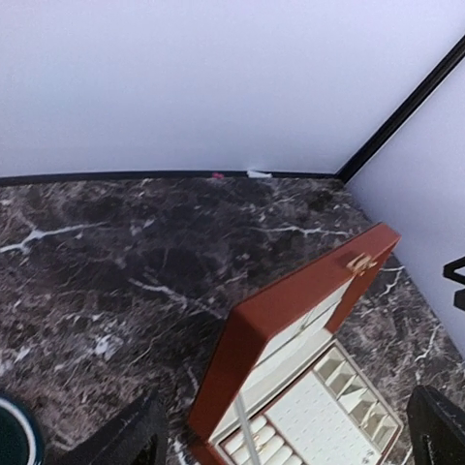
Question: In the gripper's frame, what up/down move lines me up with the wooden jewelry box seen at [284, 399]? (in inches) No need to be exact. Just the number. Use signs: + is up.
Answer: -8

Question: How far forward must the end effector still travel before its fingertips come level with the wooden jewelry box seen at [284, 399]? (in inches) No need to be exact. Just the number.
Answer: 6

